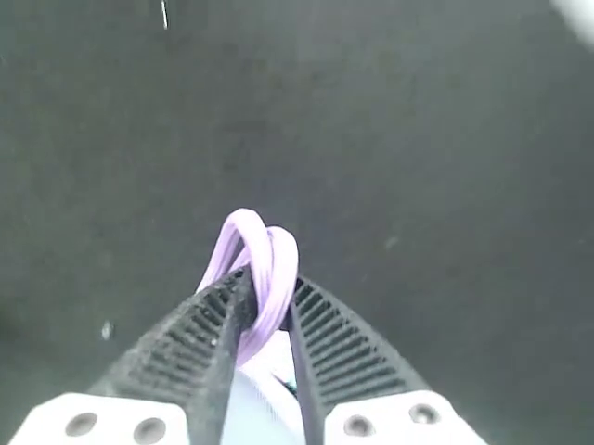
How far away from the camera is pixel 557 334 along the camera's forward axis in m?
0.291

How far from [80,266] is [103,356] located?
0.191 ft

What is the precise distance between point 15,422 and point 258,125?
0.238 meters

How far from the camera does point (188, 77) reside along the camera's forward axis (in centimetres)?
29.9

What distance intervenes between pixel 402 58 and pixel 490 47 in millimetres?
75

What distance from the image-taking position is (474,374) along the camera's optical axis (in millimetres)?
278

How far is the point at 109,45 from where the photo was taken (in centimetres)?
29.8

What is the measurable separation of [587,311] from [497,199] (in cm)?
10.0

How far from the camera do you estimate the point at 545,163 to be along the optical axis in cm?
31.9

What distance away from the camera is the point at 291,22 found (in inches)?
12.48

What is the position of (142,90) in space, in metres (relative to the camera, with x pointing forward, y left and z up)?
(0.294, 0.104, 0.088)

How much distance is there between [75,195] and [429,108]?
257 millimetres

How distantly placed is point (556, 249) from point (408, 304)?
0.393 ft

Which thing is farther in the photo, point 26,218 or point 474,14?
point 474,14

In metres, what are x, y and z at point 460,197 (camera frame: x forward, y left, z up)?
(0.304, -0.122, 0.014)

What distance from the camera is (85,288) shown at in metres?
0.267

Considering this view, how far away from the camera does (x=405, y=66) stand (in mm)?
321

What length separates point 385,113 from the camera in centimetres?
31.1

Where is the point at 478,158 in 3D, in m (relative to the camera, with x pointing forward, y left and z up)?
(0.312, -0.138, 0.043)
